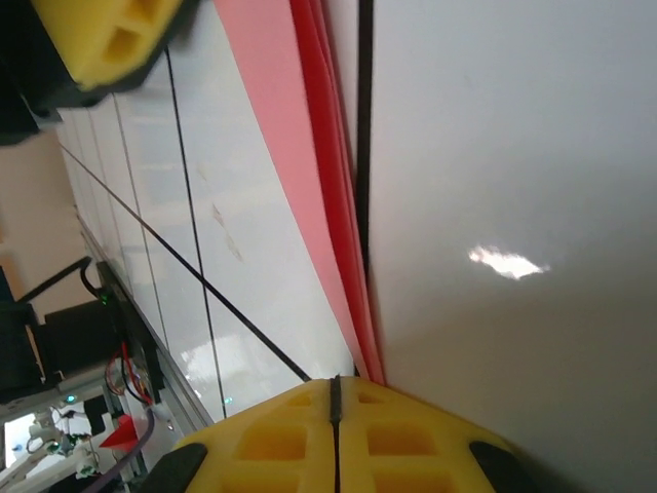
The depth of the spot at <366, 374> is 8.8 cm.
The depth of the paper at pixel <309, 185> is 8.5 cm.
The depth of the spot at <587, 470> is 5.4 cm.
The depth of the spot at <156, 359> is 33.6 cm.
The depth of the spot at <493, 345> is 6.1 cm.
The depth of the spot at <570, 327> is 5.1 cm.
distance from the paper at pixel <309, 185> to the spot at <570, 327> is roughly 5.4 cm
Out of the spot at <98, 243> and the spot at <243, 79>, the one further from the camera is the spot at <98, 243>.
